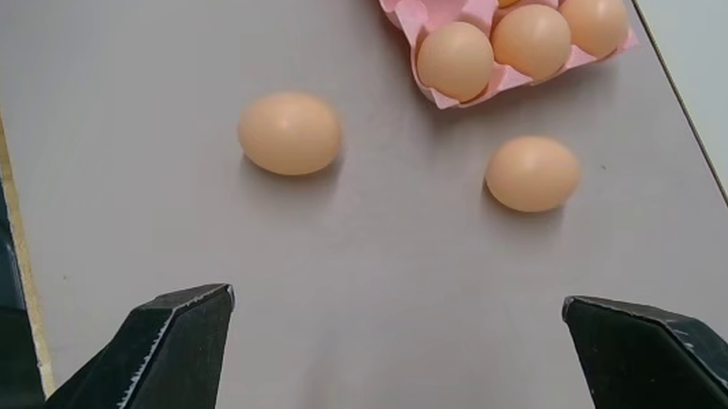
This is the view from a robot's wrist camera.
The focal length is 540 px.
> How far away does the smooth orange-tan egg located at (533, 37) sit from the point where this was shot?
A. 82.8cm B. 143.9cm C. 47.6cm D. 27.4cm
D.
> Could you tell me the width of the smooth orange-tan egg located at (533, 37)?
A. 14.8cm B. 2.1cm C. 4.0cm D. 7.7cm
C.
